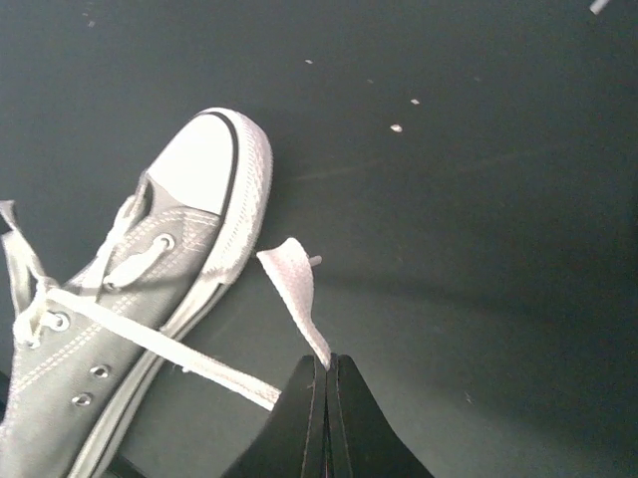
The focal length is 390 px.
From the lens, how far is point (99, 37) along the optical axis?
35.5cm

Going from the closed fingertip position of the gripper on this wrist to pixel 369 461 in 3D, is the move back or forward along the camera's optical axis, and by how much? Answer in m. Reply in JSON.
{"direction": "back", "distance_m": 0.042}

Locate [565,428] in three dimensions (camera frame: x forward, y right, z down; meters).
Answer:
(0.151, 0.098, 0.074)

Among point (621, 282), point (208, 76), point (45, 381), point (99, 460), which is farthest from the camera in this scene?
point (208, 76)

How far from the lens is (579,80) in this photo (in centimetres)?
18.0

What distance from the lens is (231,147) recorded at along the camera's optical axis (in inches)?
7.97

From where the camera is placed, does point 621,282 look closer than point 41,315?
Yes

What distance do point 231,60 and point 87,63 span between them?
170mm

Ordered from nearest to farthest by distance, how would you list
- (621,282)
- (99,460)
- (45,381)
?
1. (621,282)
2. (45,381)
3. (99,460)

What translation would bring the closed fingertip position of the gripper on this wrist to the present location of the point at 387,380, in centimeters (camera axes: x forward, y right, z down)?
(8.7, 3.1, 3.3)

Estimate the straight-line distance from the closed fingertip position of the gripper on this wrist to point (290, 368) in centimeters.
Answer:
11.4

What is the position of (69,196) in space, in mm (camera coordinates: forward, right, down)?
(315, -200, -36)

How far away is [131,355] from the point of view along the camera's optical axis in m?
0.202

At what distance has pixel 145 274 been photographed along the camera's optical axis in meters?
0.194

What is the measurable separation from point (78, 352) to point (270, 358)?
96mm

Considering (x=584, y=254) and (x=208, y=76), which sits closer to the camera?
(x=584, y=254)

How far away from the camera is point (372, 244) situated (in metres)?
0.202

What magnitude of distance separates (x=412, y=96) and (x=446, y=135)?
32mm

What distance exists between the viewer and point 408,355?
0.182m

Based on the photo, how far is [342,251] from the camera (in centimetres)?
20.8

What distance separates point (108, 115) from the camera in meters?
0.320

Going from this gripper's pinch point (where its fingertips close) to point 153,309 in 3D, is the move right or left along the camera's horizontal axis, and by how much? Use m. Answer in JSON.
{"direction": "left", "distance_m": 0.087}

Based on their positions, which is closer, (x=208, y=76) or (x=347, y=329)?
(x=347, y=329)

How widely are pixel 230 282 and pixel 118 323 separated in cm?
6.1

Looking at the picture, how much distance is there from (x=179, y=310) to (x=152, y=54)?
225mm

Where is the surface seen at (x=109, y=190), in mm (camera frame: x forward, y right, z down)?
(296, -157, -38)

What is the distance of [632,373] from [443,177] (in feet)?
0.364
